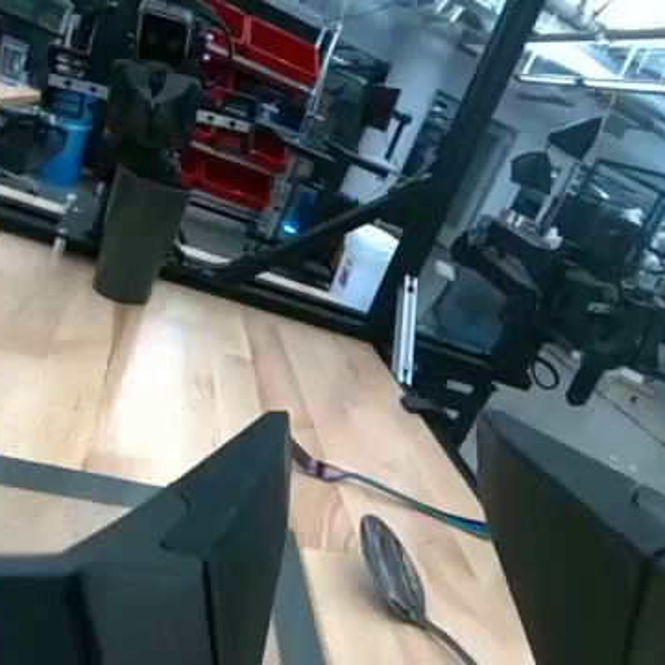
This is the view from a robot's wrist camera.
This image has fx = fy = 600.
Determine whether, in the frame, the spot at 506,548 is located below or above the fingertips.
Below.
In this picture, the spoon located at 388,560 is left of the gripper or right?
Right.
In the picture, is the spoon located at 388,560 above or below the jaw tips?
Below.
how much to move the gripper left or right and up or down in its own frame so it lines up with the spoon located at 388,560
Right by 0.9 in, down by 8.0 in.
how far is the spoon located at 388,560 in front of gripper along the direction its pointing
8.2 in.
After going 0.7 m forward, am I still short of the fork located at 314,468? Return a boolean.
False
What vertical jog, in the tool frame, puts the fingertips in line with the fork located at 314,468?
Down by 8.0 in.
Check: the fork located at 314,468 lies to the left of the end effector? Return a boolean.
True
